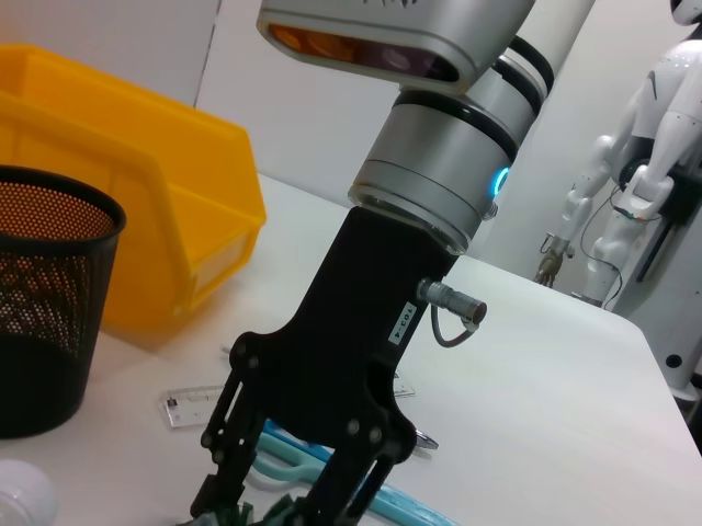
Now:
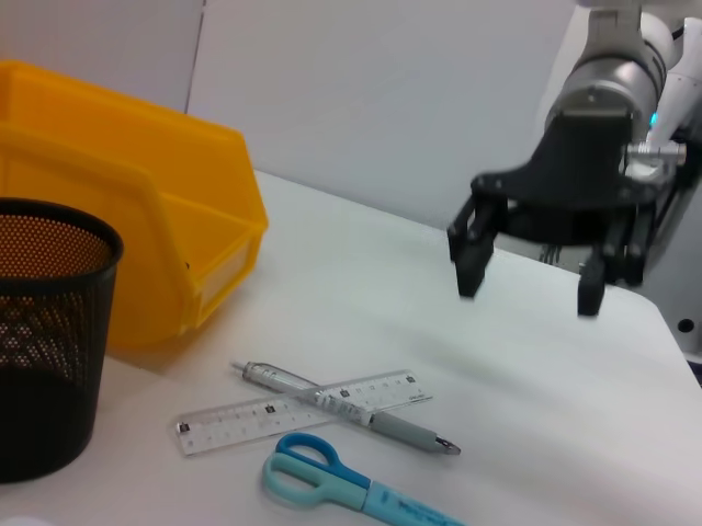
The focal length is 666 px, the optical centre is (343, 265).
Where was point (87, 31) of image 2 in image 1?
[103, 23]
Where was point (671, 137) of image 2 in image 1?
[667, 174]
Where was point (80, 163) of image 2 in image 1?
[90, 141]
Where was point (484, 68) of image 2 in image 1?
hidden
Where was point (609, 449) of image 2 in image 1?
[584, 457]
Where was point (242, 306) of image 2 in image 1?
[236, 296]
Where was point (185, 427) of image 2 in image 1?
[173, 403]
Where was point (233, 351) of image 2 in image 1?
[224, 336]
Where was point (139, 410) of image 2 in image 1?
[129, 383]
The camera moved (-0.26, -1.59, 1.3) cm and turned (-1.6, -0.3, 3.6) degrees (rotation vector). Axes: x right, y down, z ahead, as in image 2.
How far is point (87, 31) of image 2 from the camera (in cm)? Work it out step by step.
Same point in image 1: (103, 23)
Lens distortion: small
Without the rotation = (103, 23) rotated by (1.6, 0.3, -3.6) degrees = (89, 18)
Disparity in y = 18 - 31 = -13 px
Pixels from centre = 18 - 265 = -247 px
Depth = (focal length × move down - pixels from centre × move ahead) / disparity = (666 × (-1.59) - (-247) × 1.3) / (-13) = (-1058.94 - (-321.1)) / (-13) = -737.84 / (-13) = 56.8 cm
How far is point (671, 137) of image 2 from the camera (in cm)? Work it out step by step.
Same point in image 1: (667, 174)
Lens distortion: small
Without the rotation = (667, 174) rotated by (1.6, 0.3, -3.6) degrees = (666, 134)
Disparity in x = 666 - 671 = -5 px, too small to triangulate
Depth by eye ≈ 178.1 cm
